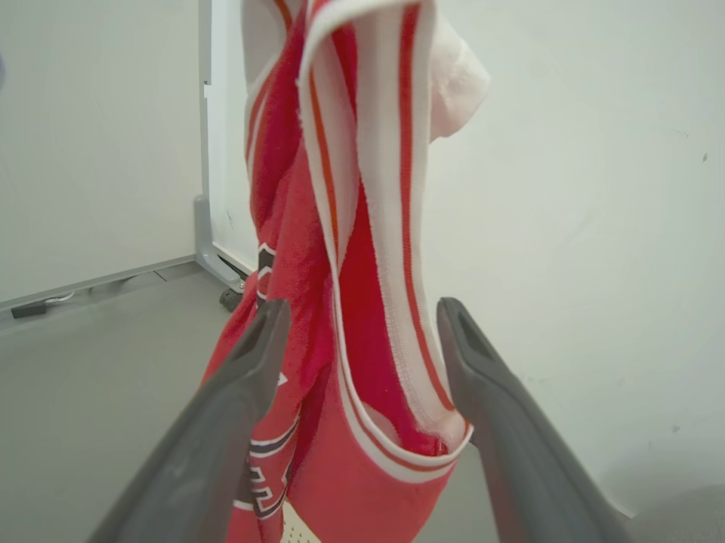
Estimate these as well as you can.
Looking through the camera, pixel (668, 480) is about 437mm away.
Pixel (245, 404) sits 77mm from the camera.
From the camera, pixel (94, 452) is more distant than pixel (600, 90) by 96mm.
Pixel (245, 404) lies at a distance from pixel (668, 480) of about 625mm.
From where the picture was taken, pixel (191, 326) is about 761mm away.
